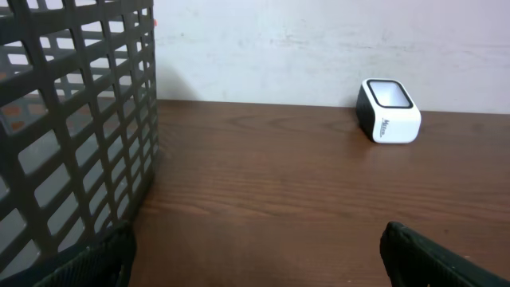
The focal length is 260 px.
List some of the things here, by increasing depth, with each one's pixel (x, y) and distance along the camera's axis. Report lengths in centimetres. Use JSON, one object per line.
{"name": "dark gray plastic basket", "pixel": [79, 137], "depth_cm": 16.8}
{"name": "white and black scanner", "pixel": [386, 112], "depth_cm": 46.0}

